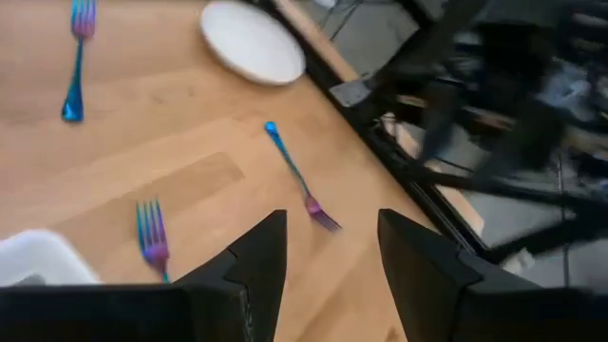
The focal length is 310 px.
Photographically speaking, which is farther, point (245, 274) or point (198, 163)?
point (198, 163)

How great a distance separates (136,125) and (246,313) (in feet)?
1.21

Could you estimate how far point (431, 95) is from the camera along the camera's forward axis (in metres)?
0.26

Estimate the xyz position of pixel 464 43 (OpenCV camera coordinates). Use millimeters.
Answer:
(122, -102, 237)

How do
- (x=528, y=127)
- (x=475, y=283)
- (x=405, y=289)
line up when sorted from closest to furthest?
(x=475, y=283) → (x=405, y=289) → (x=528, y=127)

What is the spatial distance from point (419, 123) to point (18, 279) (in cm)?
36.7

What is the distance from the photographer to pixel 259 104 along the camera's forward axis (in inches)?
20.05

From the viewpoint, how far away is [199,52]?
1.623ft

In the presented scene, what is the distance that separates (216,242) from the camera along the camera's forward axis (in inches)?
13.53

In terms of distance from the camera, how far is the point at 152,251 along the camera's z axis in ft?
0.98

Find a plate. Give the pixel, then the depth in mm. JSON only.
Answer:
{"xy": [253, 43], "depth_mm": 578}

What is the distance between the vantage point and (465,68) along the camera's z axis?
0.820 ft

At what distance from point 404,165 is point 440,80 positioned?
1.193 feet

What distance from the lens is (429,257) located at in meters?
0.07

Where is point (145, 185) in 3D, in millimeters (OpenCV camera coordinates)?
(-175, 13, 334)

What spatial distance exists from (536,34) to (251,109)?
0.37 meters

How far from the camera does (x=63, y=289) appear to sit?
3.4 cm

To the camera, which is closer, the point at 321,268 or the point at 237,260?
the point at 237,260
